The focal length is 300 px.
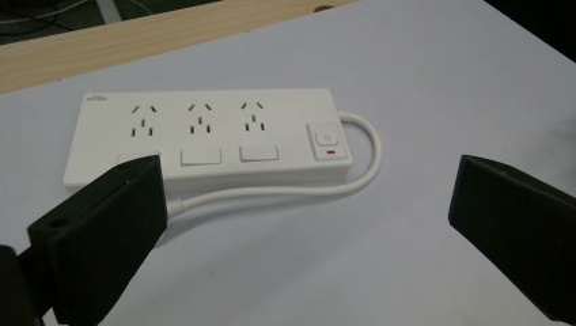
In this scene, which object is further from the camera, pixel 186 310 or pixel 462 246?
pixel 462 246

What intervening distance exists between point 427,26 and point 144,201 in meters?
0.449

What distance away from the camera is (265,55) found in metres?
0.330

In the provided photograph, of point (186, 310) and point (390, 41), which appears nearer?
point (186, 310)

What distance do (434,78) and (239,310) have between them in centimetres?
32.4

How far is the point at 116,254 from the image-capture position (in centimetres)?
6.9

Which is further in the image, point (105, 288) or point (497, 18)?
point (497, 18)

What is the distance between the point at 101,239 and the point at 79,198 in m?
0.012

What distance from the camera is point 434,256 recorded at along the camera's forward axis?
230 mm

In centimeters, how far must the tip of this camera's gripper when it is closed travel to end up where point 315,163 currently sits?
12.2

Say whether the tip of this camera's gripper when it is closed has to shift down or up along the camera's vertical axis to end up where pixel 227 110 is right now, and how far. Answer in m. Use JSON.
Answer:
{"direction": "up", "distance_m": 0.046}

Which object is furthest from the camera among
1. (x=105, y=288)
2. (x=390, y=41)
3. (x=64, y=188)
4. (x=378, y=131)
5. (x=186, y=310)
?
(x=390, y=41)

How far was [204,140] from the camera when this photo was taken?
0.231 meters

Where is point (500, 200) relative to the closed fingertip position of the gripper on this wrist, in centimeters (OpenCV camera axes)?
(4.7, 0.8, -3.4)

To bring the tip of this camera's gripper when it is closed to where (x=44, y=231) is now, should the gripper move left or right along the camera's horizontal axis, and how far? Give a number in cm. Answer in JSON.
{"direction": "left", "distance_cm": 5.6}

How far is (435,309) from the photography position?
20.9 centimetres

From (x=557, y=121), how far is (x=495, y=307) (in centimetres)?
25.7

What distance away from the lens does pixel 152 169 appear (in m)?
0.083

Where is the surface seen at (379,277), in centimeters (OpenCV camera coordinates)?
(6.7, 8.4, 21.5)

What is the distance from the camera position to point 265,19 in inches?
15.74

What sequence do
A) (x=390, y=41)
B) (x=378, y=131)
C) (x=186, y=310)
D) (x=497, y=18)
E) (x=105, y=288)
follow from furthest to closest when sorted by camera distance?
(x=497, y=18) > (x=390, y=41) > (x=378, y=131) > (x=186, y=310) > (x=105, y=288)

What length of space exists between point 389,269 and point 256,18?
1.146ft

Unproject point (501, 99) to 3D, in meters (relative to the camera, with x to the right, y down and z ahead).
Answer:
(0.253, -0.075, 0.346)

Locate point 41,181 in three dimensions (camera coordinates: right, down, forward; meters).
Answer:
(-0.187, 0.014, 0.221)

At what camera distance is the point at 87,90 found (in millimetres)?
272

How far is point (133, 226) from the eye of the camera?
0.075 meters

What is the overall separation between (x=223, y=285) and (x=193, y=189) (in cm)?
7.4
